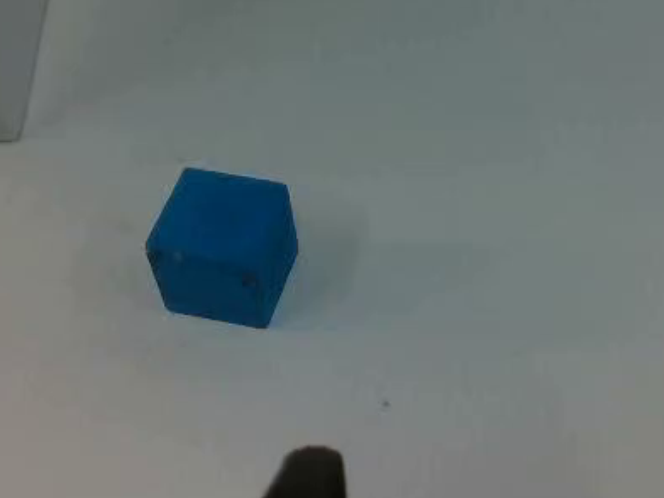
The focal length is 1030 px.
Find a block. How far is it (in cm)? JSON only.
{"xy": [224, 248], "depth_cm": 44.0}
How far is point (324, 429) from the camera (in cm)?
44.0
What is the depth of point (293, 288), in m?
0.488
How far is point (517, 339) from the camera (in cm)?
46.5
